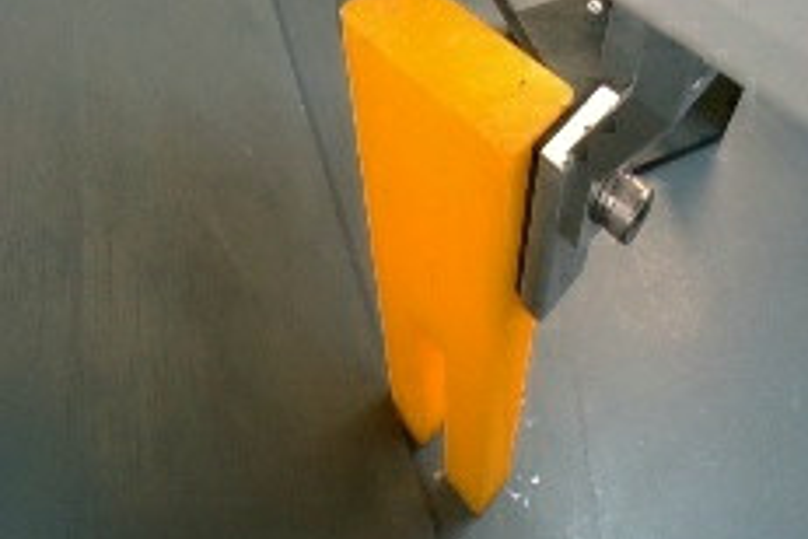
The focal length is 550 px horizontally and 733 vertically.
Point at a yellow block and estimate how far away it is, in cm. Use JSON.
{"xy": [449, 117], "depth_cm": 11.2}
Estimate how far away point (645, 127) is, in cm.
10.1
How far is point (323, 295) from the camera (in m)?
0.237
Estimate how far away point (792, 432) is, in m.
0.242
